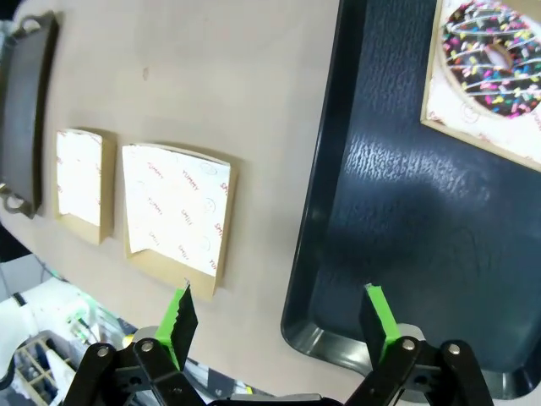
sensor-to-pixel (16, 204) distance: 19.6 in
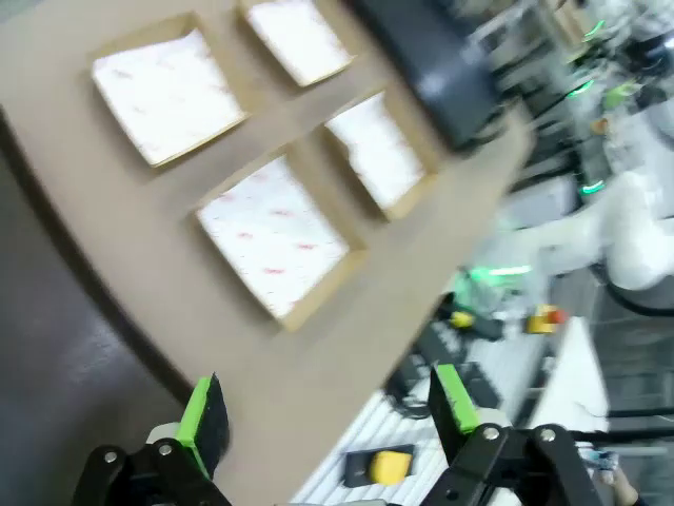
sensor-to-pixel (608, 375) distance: 110.9 in
